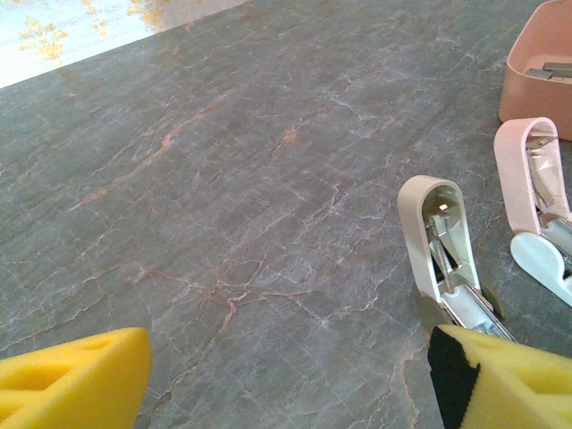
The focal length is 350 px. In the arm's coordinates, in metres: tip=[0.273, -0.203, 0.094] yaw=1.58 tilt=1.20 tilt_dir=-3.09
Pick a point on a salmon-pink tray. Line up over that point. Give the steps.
Salmon-pink tray: pixel (527, 89)
Where the gripper would land: (310, 421)
Gap right in the image ≈ 0.155 m
Gap up in the image ≈ 0.176 m
Image right, in the arm's axes = (cos(yaw), sin(yaw)) = (cos(1.58), sin(1.58)) = (-0.009, 1.000)
Image up, in the arm's axes = (-sin(yaw), cos(yaw)) = (-1.000, -0.009)
Move = gap right · image right + gap up · image up = 0.155 · (-0.009, 1.000) + 0.176 · (-1.000, -0.009) = (-0.177, 0.153) m
New position = tip + move = (0.273, -0.203) + (-0.177, 0.153) = (0.096, -0.050) m
Distance to move = √((-0.177)² + 0.153²) = 0.234 m
Already lined up (within 0.02 m)? 0.234 ≥ 0.02, so no
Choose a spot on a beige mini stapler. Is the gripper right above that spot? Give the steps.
Beige mini stapler: pixel (438, 241)
Where the gripper would land: (310, 421)
Gap right in the image ≈ 0.062 m
Gap up in the image ≈ 0.054 m
Image right, in the arm's axes = (cos(yaw), sin(yaw)) = (cos(1.58), sin(1.58)) = (-0.009, 1.000)
Image up, in the arm's axes = (-sin(yaw), cos(yaw)) = (-1.000, -0.009)
Move = gap right · image right + gap up · image up = 0.062 · (-0.009, 1.000) + 0.054 · (-1.000, -0.009) = (-0.055, 0.062) m
New position = tip + move = (0.273, -0.203) + (-0.055, 0.062) = (0.218, -0.141) m
Distance to move = √((-0.055)² + 0.062²) = 0.083 m
Lined up (within 0.02 m)? 0.083 ≥ 0.02, so no
